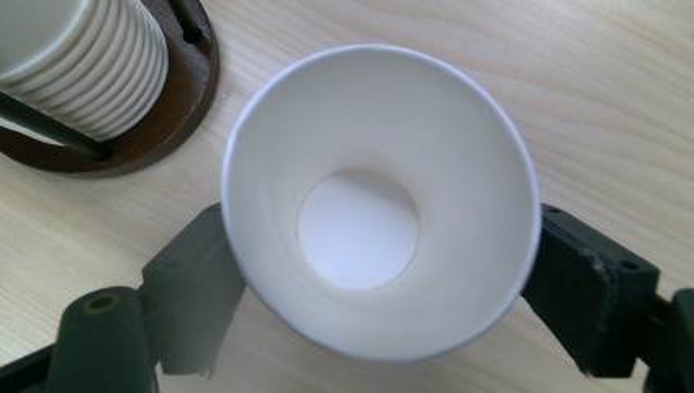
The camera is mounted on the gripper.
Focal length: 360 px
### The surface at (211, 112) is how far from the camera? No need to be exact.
0.16 m or so.

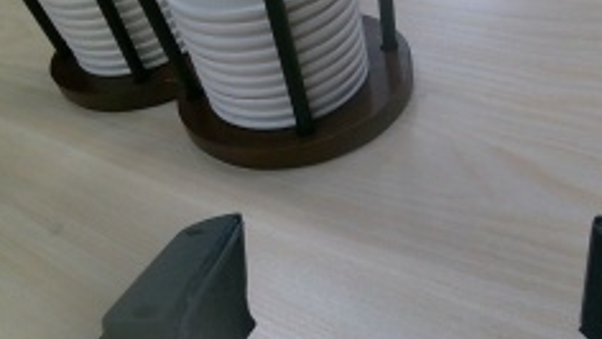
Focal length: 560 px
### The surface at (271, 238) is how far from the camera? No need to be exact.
0.20 m or so.

